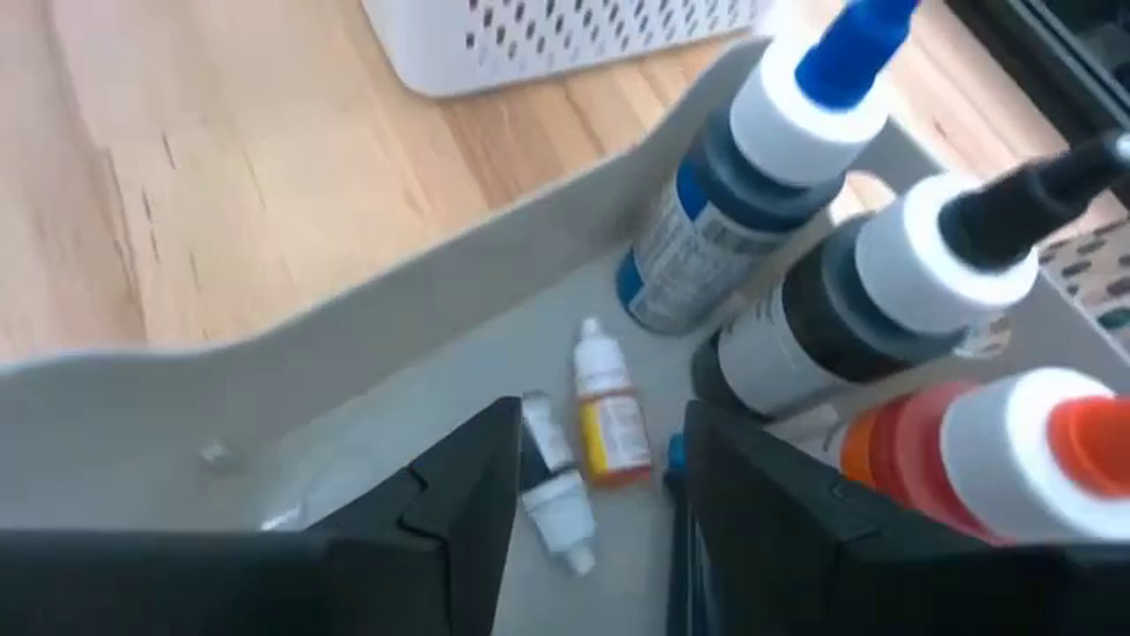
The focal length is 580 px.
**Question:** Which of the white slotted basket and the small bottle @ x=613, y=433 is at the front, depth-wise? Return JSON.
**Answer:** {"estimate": "small bottle"}

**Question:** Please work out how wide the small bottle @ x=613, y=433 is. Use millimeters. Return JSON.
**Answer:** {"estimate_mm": 16}

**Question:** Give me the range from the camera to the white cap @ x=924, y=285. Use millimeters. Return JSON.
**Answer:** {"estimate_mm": 106}

